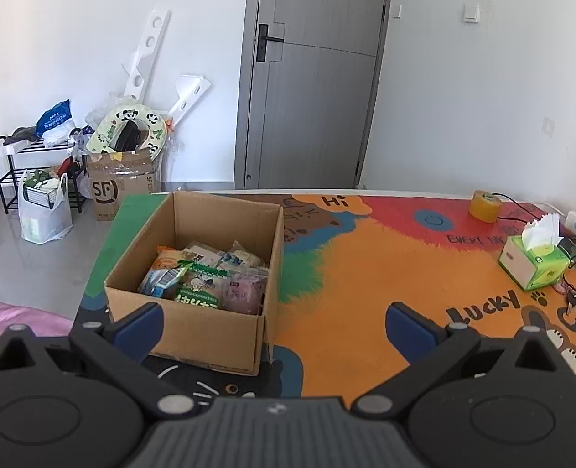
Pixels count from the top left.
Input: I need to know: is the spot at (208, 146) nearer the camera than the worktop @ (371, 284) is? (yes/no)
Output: no
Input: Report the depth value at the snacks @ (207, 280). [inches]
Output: about 13.2 inches
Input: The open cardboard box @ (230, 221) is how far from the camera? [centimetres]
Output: about 45.1 centimetres
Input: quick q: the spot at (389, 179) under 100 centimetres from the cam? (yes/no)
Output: no
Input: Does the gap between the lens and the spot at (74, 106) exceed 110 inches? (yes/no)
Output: no
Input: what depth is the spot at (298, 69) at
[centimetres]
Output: about 184.1 centimetres
